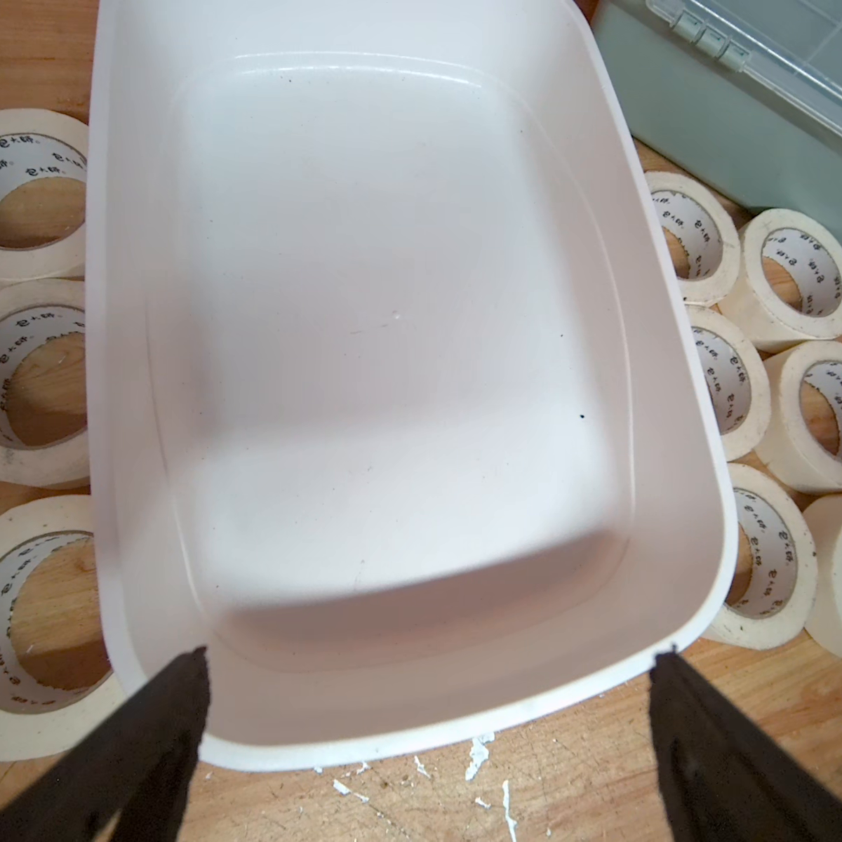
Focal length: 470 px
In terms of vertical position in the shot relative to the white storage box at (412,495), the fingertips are further down.
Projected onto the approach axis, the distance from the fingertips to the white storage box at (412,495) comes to 19.8cm.
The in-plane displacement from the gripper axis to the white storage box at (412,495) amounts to 0.6cm to the left and 10.6cm down.
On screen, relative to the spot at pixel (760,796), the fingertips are higher.
